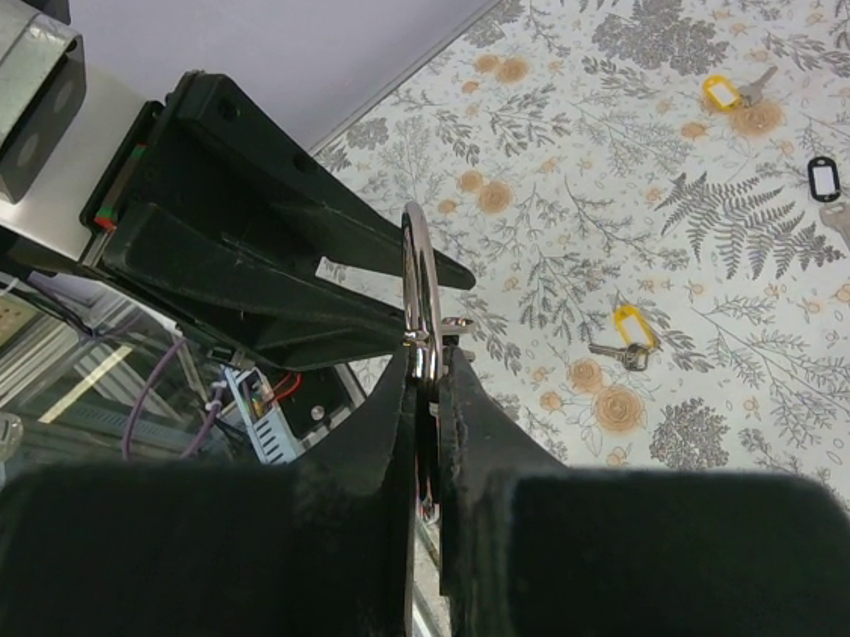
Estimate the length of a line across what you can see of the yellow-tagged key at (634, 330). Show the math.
Real span ~ 3.9 cm
Opposite edges: (620, 309), (644, 345)
Span in pixels = sqrt((644 - 620)**2 + (345 - 309)**2) = 43 px
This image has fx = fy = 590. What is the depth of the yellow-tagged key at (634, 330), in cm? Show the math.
Depth = focal length * real span / span in pixels = 590 * 3.9 / 43 = 53.5 cm
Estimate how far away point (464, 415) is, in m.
0.095
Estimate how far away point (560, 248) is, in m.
0.586
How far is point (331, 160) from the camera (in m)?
0.773
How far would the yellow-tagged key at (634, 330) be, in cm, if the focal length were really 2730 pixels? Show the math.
Depth = focal length * real span / span in pixels = 2730 * 3.9 / 43 = 247.6 cm
